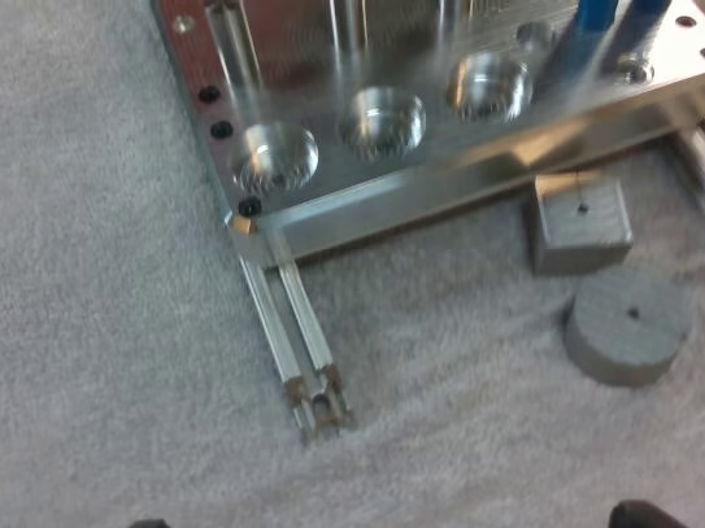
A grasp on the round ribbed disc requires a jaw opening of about 4.6 cm.
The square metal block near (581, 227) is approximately 4.3 cm in width.
